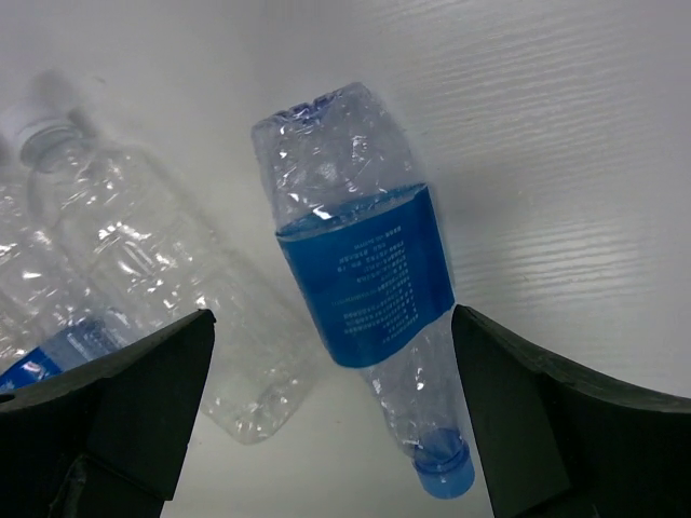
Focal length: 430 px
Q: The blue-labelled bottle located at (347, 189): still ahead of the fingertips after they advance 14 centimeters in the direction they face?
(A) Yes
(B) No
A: (B) No
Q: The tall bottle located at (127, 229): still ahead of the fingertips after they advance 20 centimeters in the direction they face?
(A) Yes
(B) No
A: (B) No
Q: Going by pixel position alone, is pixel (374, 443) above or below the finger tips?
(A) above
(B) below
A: (B) below
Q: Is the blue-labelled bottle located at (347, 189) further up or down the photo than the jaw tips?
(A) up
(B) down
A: (A) up
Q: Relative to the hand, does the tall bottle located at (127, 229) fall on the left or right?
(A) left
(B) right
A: (A) left
